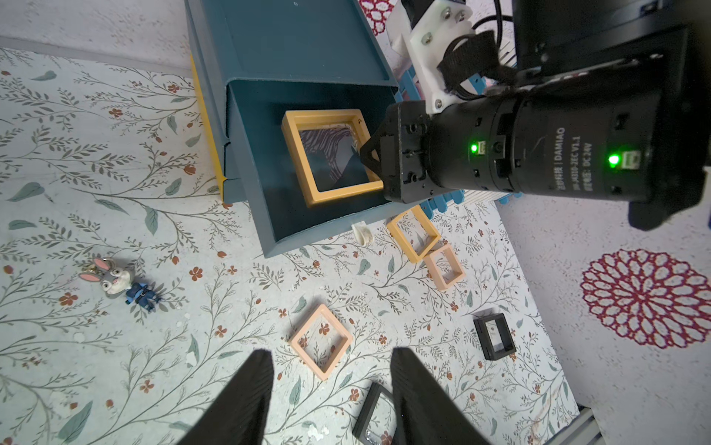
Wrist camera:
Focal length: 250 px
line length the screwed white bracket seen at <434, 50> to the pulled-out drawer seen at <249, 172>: 16.8 cm
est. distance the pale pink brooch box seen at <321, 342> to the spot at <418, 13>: 37.6 cm
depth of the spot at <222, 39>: 20.6 cm
